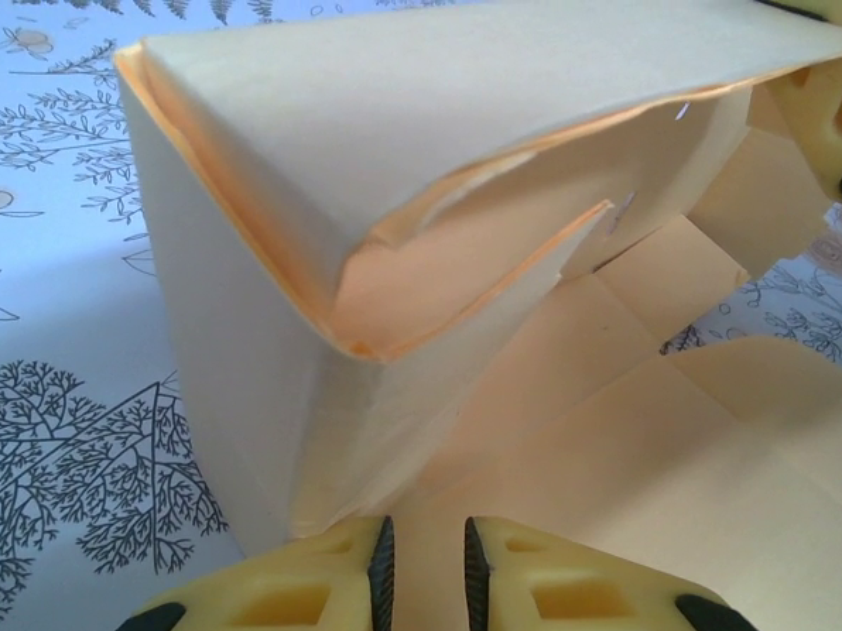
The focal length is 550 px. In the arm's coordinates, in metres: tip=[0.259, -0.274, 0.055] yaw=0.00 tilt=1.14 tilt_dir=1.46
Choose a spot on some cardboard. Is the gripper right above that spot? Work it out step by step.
Cardboard: pixel (368, 219)
Where the gripper would land: (387, 600)
Gap right in the image ≈ -0.020 m
Gap up in the image ≈ 0.003 m
Image right, in the arm's axes = (cos(yaw), sin(yaw)) = (cos(0.00), sin(0.00)) = (1.000, 0.000)
Image up, in the arm's axes = (-sin(yaw), cos(yaw)) = (0.000, 1.000)
Move = gap right × image right + gap up × image up = -0.020 × (1.000, 0.000) + 0.003 × (0.000, 1.000) = (-0.020, 0.003) m
Goal = tip + move = (0.259, -0.274) + (-0.020, 0.003) = (0.239, -0.271) m
Distance to move = √((-0.020)² + 0.003²) = 0.02022 m
Lined up (within 0.02 m)? 0.02022 ≥ 0.02, so no
